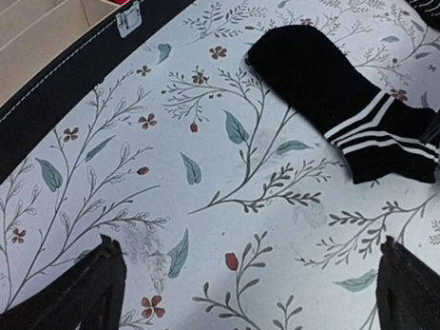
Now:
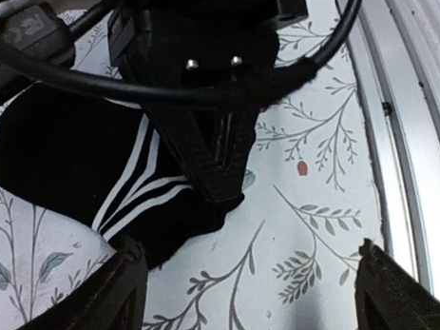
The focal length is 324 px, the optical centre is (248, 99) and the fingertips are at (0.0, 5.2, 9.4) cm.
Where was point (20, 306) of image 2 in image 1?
[247, 160]
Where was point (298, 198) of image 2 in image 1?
out of view
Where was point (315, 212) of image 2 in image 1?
out of view
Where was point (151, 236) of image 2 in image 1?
[372, 164]
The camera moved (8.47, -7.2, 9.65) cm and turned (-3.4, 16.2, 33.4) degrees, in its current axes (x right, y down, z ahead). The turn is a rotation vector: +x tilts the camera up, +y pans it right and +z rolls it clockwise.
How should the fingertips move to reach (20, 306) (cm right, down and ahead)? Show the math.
Match in image 1: (247, 160)
Lens distortion: too large to triangulate
Depth ≈ 12.1 cm
Right of the camera ≈ -12.5 cm
Down from the camera ≈ 11.3 cm
From the fingertips = (right, down, depth) - fingertips = (-12.5, 11.3, 12.1) - (0.0, 5.2, 9.4) = (-12.5, 6.1, 2.7) cm
Between the fingers? no
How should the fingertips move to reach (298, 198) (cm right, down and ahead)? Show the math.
Match in image 1: out of view, so can't triangulate
Depth ≈ 15.4 cm
Right of the camera ≈ 2.5 cm
Down from the camera ≈ 4.9 cm
From the fingertips = (right, down, depth) - fingertips = (2.5, 4.9, 15.4) - (0.0, 5.2, 9.4) = (2.5, -0.3, 6.0) cm
Between the fingers? no
